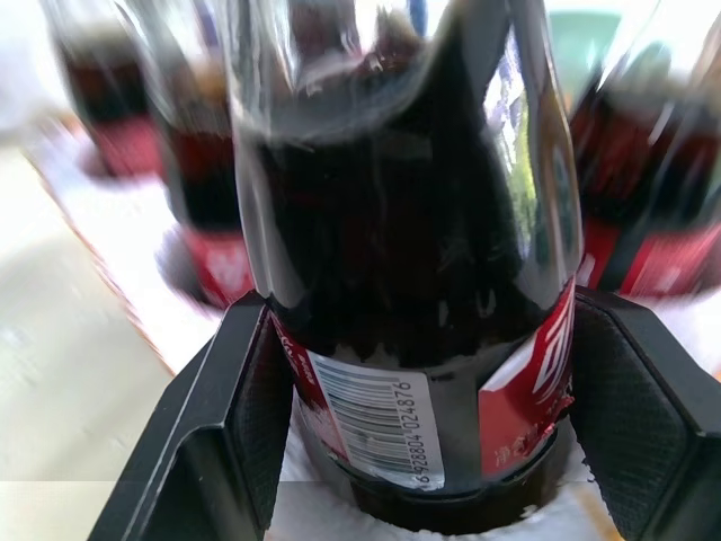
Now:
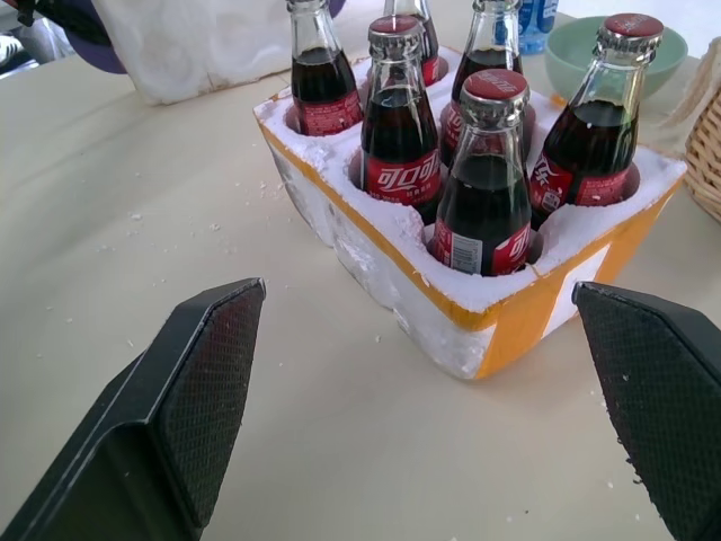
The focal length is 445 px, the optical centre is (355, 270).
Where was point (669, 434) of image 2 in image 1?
on the gripper
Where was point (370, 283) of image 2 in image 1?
hidden
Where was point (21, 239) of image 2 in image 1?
out of view
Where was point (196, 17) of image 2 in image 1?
out of view
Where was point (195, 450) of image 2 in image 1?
on the gripper
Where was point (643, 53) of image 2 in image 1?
out of view
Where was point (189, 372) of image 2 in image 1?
on the gripper
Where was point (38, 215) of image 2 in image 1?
out of view
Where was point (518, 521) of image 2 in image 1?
out of view
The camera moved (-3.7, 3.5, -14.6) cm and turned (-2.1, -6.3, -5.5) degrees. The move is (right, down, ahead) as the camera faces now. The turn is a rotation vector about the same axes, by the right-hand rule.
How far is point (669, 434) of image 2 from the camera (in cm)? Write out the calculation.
Match in image 1: it moves with the camera, so can't triangulate
Estimated depth ≈ 7.0 cm
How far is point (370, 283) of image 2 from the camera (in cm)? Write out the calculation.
Match in image 1: hidden, so can't triangulate
Estimated depth ≈ 32.2 cm
